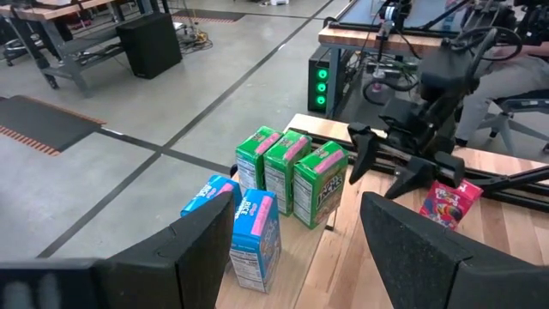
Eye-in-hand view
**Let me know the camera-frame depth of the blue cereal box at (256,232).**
0.300 m.

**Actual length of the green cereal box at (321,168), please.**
0.136 m.

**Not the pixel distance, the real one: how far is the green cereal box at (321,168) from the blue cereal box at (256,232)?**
0.127 m.

